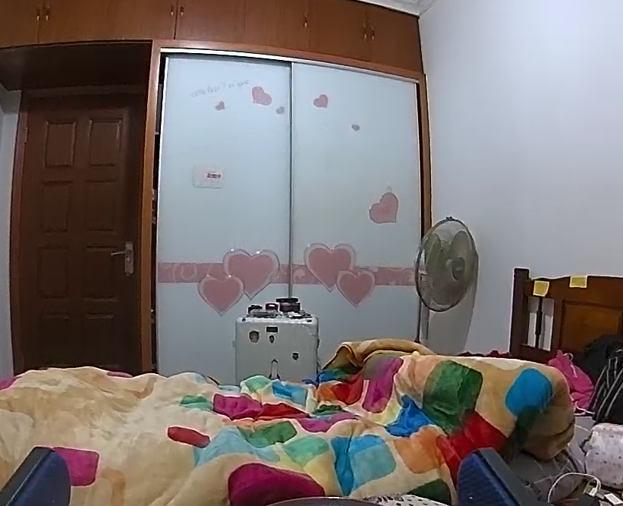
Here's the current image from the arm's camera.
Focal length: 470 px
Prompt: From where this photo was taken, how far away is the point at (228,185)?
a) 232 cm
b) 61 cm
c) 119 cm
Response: a)

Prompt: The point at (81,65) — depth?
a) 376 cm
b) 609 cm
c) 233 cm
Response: c)

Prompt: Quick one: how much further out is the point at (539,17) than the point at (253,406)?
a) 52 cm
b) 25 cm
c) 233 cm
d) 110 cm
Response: a)

